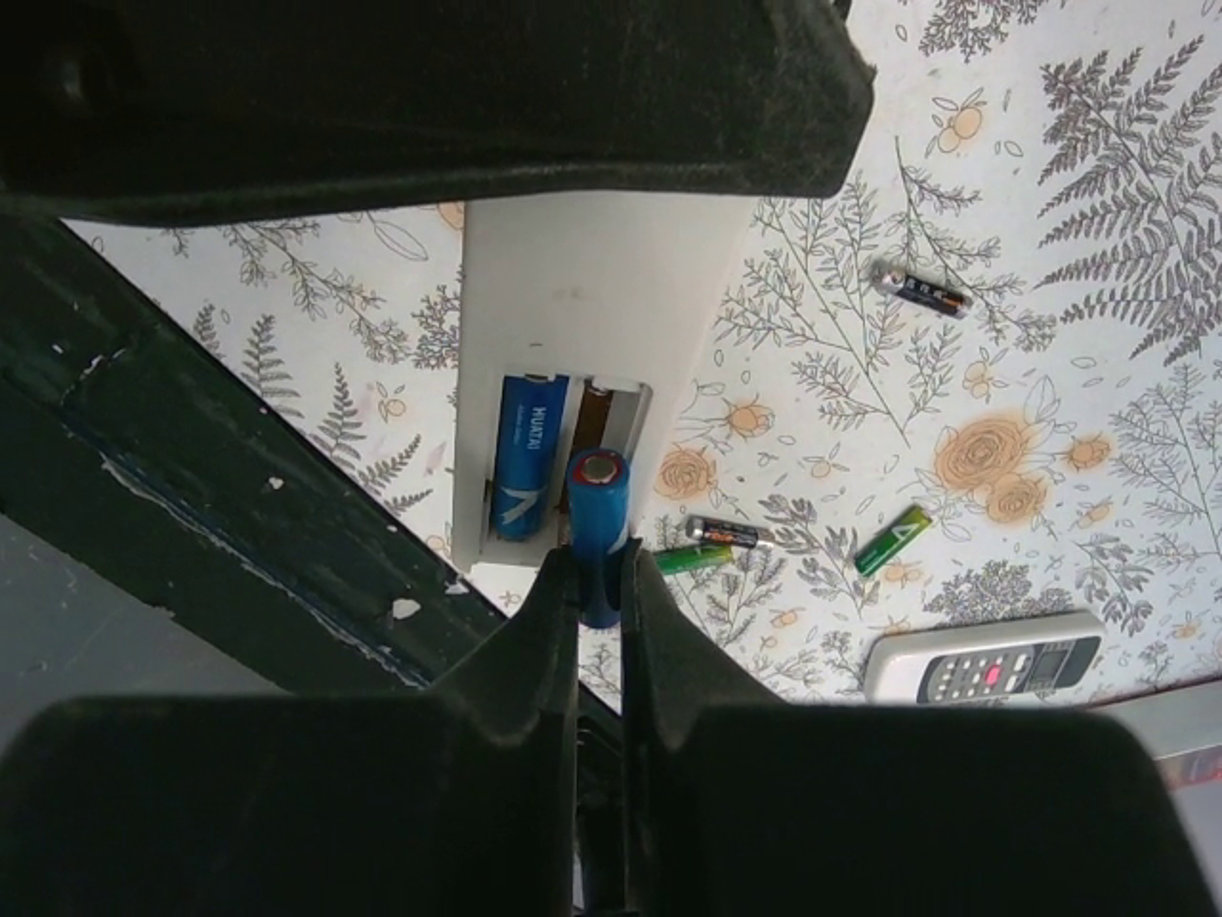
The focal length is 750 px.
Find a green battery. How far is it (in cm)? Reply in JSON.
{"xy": [913, 520], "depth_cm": 35.9}
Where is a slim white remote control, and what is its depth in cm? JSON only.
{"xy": [1028, 654], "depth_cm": 42.0}
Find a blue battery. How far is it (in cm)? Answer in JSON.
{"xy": [531, 400], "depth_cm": 11.8}
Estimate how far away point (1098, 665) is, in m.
0.46
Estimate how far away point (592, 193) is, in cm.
8.8
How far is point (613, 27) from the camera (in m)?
0.07
